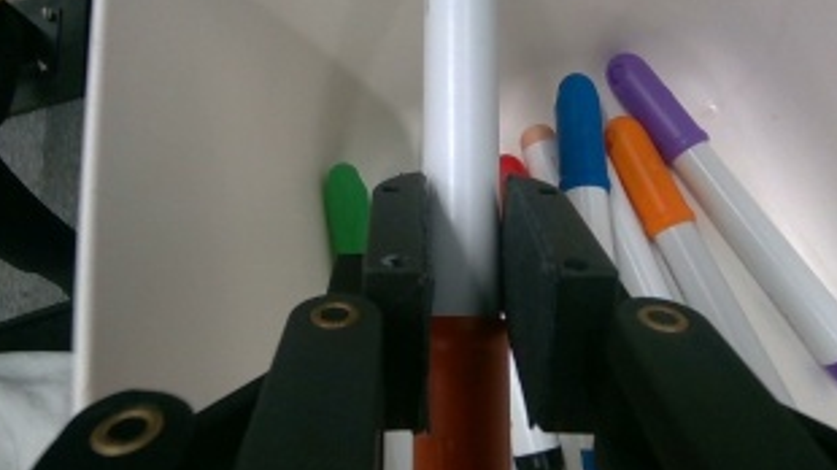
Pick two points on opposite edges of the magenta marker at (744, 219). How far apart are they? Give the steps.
True size ≈ 1.4 cm
Edges: (725, 235), (759, 208)
Apparent size = √((759 − 725)² + (235 − 208)²) = 43 px
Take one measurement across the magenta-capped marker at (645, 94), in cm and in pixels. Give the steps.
True size ≈ 4.1 cm
Edges: (618, 58), (685, 146)
Apparent size = √((685 − 618)² + (146 − 58)²) = 111 px
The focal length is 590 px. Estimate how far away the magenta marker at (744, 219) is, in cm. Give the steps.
Depth = focal length × true size ÷ apparent size = 590 × 1.4 ÷ 43 = 19.2 cm
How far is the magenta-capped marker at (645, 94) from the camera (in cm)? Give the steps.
Depth = focal length × true size ÷ apparent size = 590 × 4.1 ÷ 111 = 21.8 cm
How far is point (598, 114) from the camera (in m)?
0.215
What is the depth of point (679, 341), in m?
0.064
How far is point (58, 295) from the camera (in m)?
1.015
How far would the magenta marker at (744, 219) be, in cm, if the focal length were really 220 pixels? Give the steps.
Depth = focal length × true size ÷ apparent size = 220 × 1.4 ÷ 43 = 7.2 cm
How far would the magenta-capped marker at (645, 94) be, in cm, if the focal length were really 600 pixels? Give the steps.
Depth = focal length × true size ÷ apparent size = 600 × 4.1 ÷ 111 = 22.2 cm
